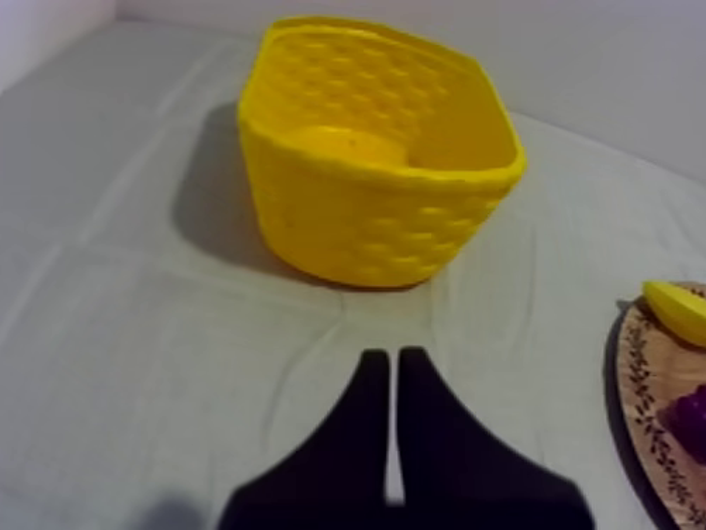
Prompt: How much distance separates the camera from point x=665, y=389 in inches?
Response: 14.6

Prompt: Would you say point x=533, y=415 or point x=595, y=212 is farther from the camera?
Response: point x=595, y=212

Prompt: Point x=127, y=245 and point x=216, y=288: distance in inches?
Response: 3.1

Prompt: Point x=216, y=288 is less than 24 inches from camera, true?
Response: yes

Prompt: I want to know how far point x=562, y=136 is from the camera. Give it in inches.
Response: 27.7

